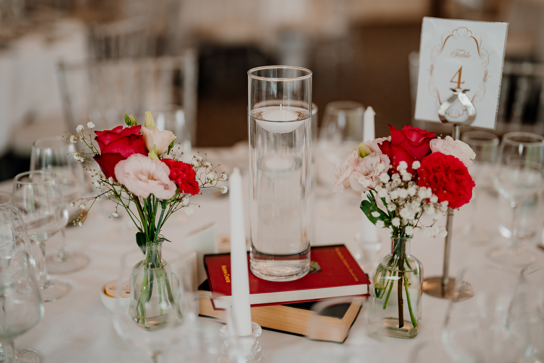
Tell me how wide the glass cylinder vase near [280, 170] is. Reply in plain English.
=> About 7.7 centimeters.
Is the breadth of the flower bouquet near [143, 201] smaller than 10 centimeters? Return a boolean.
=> false
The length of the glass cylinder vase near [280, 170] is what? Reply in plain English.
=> Approximately 27.9 centimeters.
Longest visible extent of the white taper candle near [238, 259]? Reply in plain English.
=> I'd put the white taper candle near [238, 259] at 19.4 centimeters.
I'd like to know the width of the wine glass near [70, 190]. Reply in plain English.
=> roughly 8.9 centimeters
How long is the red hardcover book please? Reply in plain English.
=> I make the red hardcover book about 21.0 centimeters.
